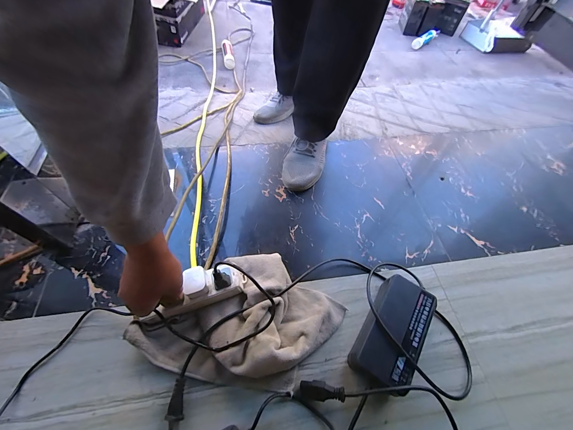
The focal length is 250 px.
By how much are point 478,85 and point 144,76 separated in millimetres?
1345

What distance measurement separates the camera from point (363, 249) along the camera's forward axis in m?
0.53

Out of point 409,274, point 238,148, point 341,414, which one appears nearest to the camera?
point 341,414

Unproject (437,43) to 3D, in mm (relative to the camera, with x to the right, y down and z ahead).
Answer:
(857, -971, 1426)

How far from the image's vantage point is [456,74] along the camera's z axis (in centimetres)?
126.0

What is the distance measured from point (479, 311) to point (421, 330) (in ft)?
0.55

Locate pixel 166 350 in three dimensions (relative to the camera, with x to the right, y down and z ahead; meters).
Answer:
(-0.193, 0.218, 0.407)

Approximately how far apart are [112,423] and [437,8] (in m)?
2.00

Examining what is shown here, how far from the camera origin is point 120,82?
0.652 feet

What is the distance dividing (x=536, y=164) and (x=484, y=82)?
0.62m

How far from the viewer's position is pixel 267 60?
1.24 meters

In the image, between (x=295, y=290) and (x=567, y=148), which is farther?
(x=567, y=148)

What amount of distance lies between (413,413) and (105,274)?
22.68 inches

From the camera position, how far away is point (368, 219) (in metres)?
0.57

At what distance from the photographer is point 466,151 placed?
0.71 m

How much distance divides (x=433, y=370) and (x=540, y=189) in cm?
56.3

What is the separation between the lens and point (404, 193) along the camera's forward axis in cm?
62.4

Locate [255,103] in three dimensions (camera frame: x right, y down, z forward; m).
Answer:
(-0.114, -0.416, 0.941)

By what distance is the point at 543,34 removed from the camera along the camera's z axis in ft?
4.34

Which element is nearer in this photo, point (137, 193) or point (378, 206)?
point (137, 193)

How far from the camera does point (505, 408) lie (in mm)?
396

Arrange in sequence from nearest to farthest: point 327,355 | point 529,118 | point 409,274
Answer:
point 327,355
point 409,274
point 529,118

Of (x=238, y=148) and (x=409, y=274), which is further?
(x=238, y=148)
